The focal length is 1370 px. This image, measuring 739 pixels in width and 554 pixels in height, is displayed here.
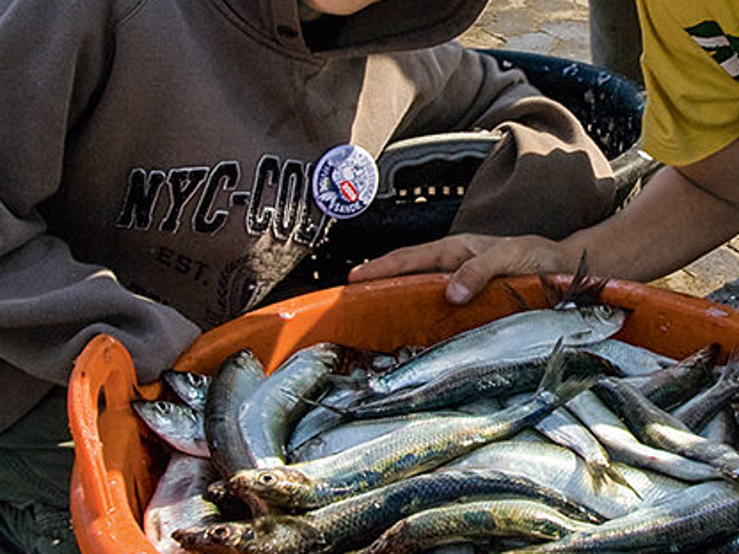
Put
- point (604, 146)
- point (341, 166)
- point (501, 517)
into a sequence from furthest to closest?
point (604, 146), point (341, 166), point (501, 517)

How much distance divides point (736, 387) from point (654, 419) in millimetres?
161

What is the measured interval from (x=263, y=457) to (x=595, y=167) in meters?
1.19

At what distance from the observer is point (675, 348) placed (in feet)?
8.61

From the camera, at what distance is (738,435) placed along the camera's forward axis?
7.60ft

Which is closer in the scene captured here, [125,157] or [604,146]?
[125,157]

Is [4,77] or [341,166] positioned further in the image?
[341,166]

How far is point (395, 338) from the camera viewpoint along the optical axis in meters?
2.84

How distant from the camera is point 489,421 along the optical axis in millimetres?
2342

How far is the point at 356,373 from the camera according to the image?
2632 mm

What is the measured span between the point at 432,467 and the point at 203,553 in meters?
0.42

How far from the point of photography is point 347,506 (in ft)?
6.99

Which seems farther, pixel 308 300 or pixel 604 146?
pixel 604 146

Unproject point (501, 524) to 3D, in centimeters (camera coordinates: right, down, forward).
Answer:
(20, 37, 208)

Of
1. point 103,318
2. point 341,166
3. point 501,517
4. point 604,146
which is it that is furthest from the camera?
point 604,146

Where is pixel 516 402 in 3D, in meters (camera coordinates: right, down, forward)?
(0.27, 0.23, 2.50)

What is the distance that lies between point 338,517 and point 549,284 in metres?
0.80

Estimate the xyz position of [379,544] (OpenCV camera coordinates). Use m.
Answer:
(0.02, 0.39, 2.08)

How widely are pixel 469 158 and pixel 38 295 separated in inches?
47.1

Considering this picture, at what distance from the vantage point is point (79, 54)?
2.61 m

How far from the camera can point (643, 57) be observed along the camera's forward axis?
277 centimetres

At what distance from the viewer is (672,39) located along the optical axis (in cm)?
274

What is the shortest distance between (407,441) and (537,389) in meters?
0.31
